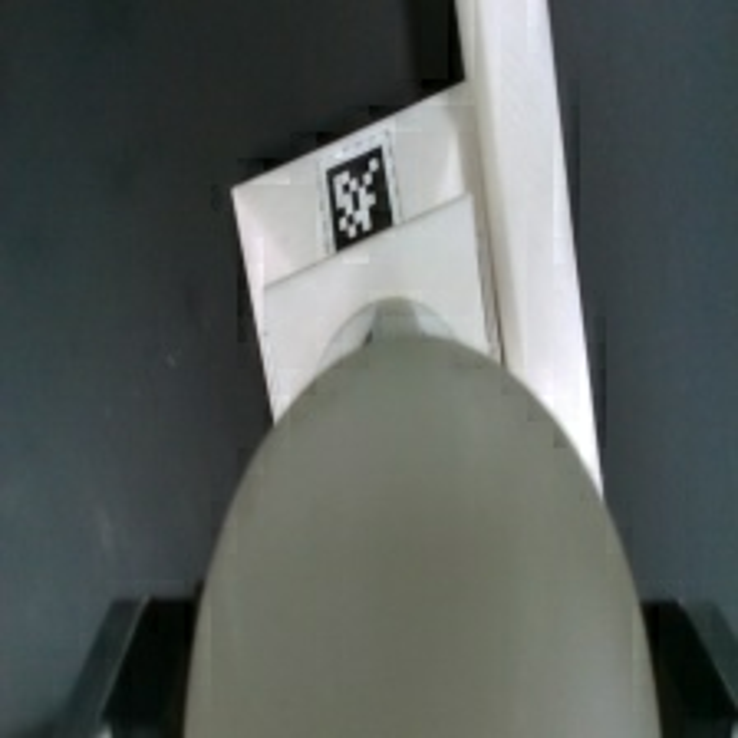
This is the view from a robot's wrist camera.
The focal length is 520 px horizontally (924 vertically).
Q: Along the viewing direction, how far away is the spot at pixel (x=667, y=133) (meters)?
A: The camera is 0.195 m from the spot at pixel (x=667, y=133).
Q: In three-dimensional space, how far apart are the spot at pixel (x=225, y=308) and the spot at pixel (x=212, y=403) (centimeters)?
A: They're about 2.2 cm apart.
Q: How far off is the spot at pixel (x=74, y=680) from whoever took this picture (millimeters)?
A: It's roughly 213 mm from the lens.
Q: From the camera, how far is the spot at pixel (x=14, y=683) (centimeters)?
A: About 21.2 cm.
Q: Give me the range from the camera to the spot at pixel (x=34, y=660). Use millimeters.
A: The spot at pixel (x=34, y=660) sits about 211 mm away.
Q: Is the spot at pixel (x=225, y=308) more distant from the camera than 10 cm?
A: Yep.
